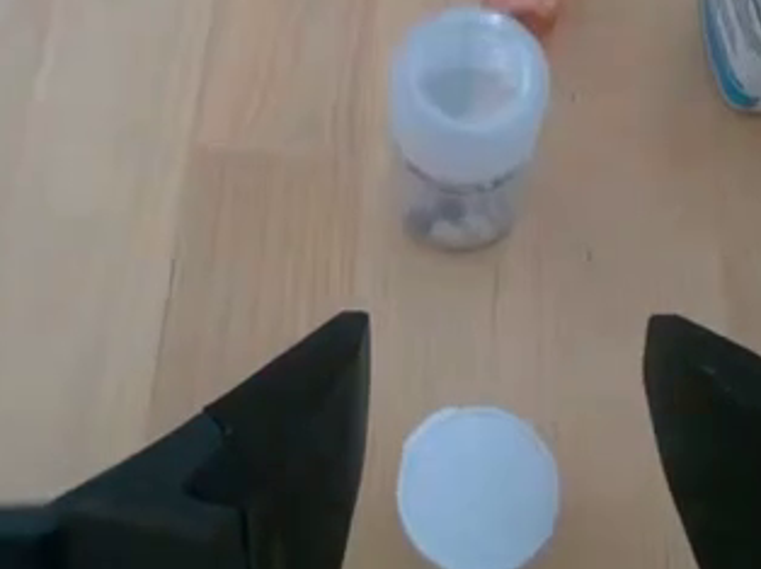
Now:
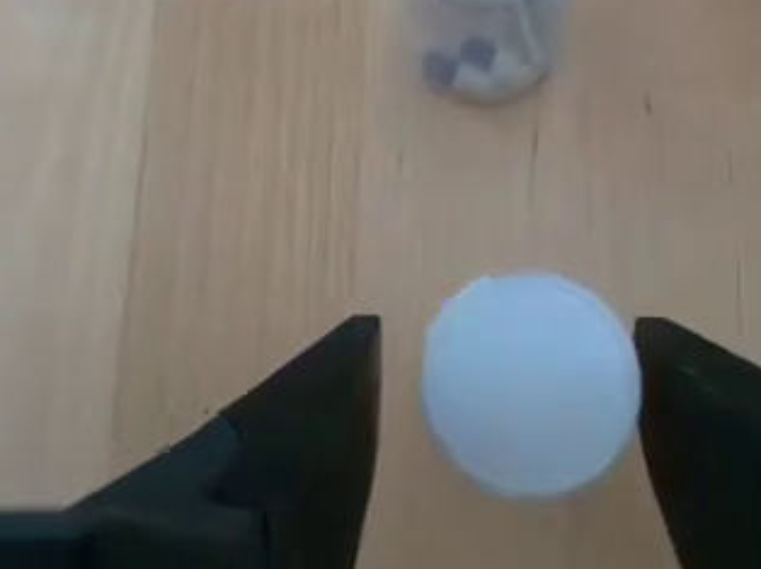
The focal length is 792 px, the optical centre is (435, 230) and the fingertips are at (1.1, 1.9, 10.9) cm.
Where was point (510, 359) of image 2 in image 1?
[468, 470]
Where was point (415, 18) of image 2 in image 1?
[401, 182]
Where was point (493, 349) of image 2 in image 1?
[455, 462]
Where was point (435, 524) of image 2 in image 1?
out of view
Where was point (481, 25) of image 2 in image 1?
[453, 196]
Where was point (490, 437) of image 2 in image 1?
[450, 527]
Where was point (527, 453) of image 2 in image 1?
[476, 540]
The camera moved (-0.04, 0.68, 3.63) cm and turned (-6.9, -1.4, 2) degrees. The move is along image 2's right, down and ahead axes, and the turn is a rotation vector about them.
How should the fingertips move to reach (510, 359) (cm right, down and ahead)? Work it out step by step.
In image 1: (468, 470)
Lens distortion: small, but the shift is too small to rely on once the turn is undone
Depth: about 9.2 cm
Right of the camera = (x - centre x) * depth / focal length = (510 - 435) * 9.2 / 792 = 0.9 cm
Down from the camera = (y - centre y) * depth / focal length = (359 - 230) * 9.2 / 792 = 1.5 cm
From the fingertips = (right, down, depth) - fingertips = (0.9, 1.5, 9.2) - (1.1, 1.9, 10.9) = (-0.2, -0.4, -1.7) cm
Between the fingers? yes
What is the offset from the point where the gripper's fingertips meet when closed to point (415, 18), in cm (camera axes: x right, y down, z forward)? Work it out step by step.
In image 1: (401, 182)
Lens distortion: small
With the camera's turn undone = (401, 182) rotated by (6.9, 1.4, -2) degrees = (417, 86)
Disparity in y = 86 - 18 = 68 px
Pixels from centre = 86 - 230 = -144 px
Depth = (focal length * move down - pixels from centre * move ahead) / disparity = (792 * 0.68 - (-144) * 3.63) / 68 = (538.56 - (-522.72)) / 68 = 1061.28 / 68 = 15.6 cm
Right of the camera = (x - centre x) * depth / focal length = (415 - 435) * 15.6 / 792 = -0.4 cm
Down from the camera = (y - centre y) * depth / focal length = (18 - 230) * 15.6 / 792 = -4.2 cm
From the fingertips = (right, down, depth) - fingertips = (-0.4, -4.2, 15.6) - (1.1, 1.9, 10.9) = (-1.5, -6.1, 4.7) cm
Between the fingers? no
